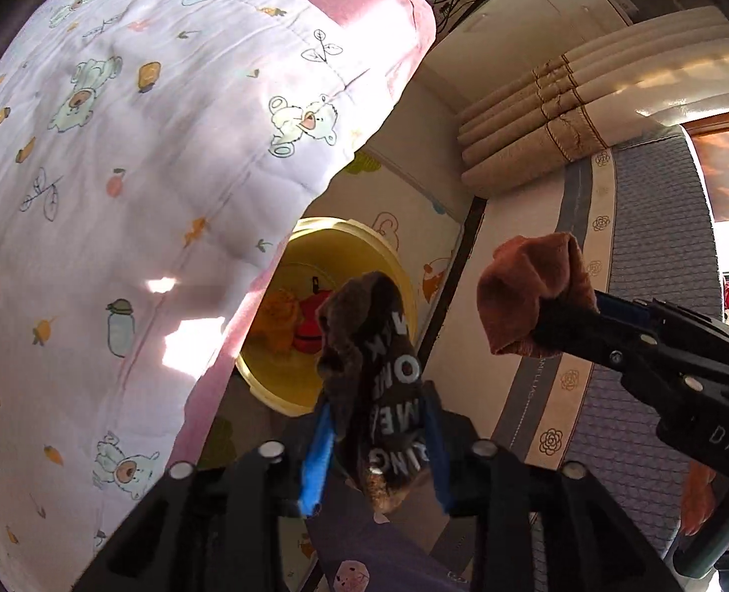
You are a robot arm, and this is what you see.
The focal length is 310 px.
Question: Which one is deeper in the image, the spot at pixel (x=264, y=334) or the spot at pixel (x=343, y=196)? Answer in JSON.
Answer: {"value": "spot at pixel (x=343, y=196)"}

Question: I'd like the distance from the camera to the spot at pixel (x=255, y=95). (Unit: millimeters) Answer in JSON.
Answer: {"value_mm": 134}

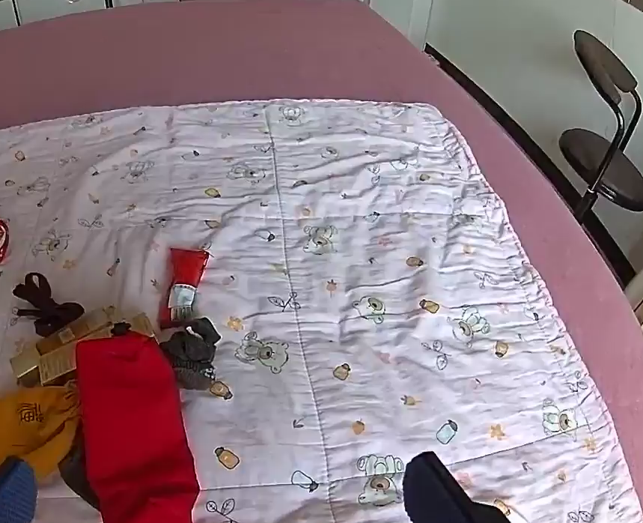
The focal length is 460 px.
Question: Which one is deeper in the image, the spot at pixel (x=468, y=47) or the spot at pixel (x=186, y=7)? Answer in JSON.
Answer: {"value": "spot at pixel (x=468, y=47)"}

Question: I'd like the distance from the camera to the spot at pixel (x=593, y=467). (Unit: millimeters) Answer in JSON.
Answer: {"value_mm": 417}

